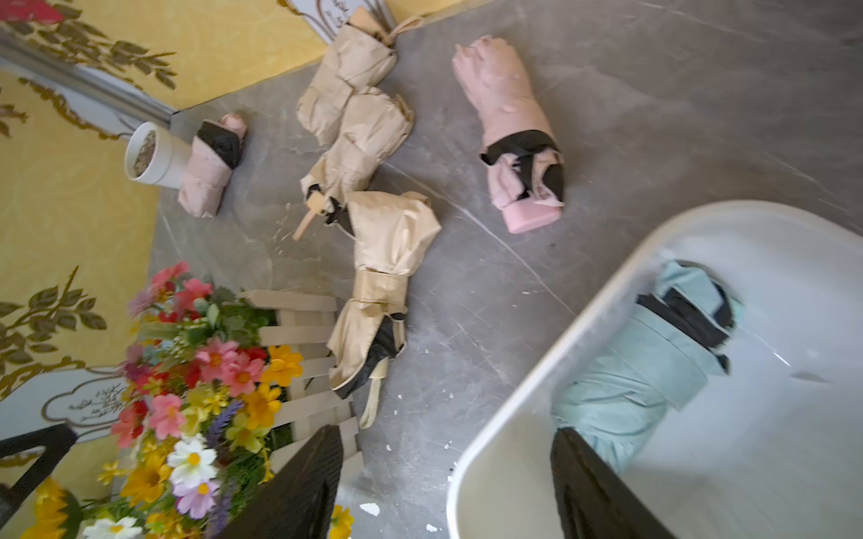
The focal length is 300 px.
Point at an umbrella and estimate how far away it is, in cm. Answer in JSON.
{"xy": [393, 223], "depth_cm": 32.3}
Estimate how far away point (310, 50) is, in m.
0.491
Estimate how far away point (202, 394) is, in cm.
23.3
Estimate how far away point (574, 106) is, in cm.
32.1
